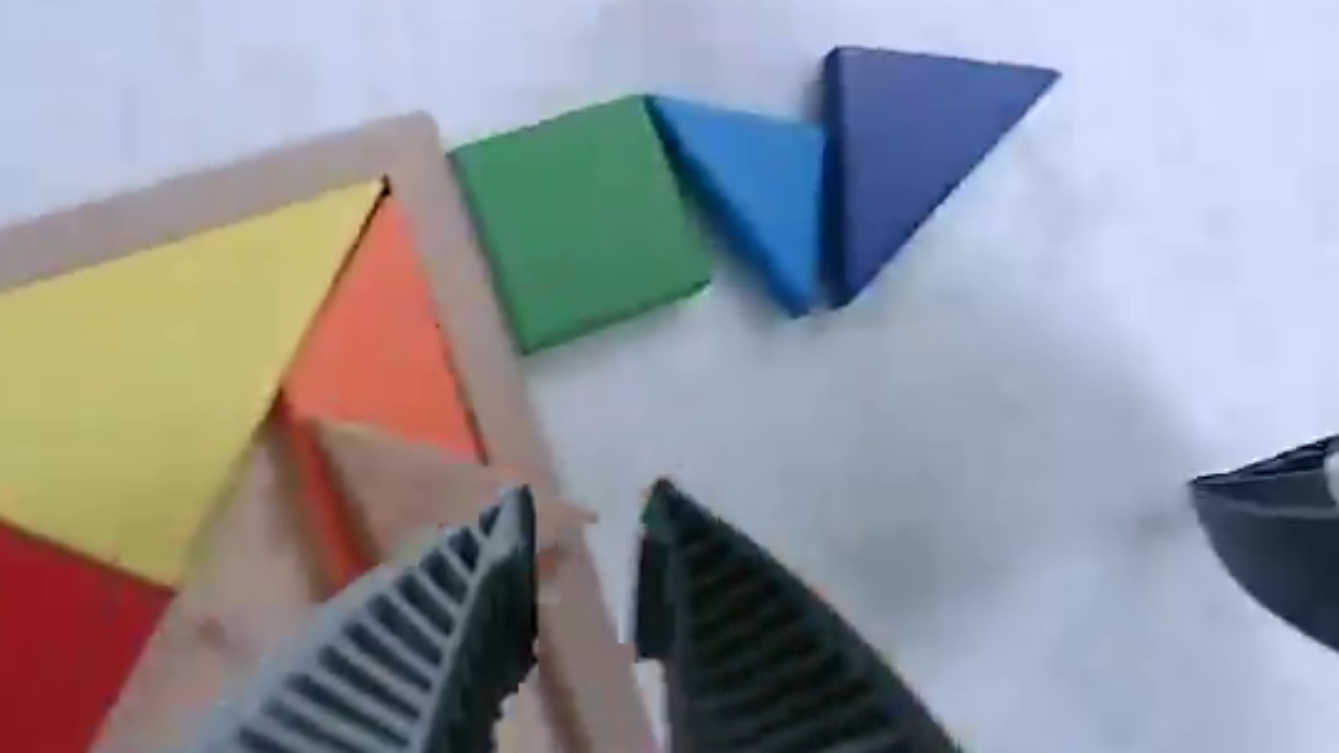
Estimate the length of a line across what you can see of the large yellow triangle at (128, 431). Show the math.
True size ≈ 4.6 cm
Endpoints: (79, 268), (174, 581)
Apparent size = sqrt((174 - 79)^2 + (581 - 268)^2) = 327 px
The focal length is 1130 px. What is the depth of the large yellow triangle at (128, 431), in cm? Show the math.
Distance = focal length * true size / apparent size = 1130 * 4.6 / 327 = 15.9 cm
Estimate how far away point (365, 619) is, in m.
0.10
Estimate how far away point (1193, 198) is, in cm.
20.3
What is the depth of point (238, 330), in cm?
16.7
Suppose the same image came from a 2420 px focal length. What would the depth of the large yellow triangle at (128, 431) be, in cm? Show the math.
Distance = focal length * true size / apparent size = 2420 * 4.6 / 327 = 34.0 cm
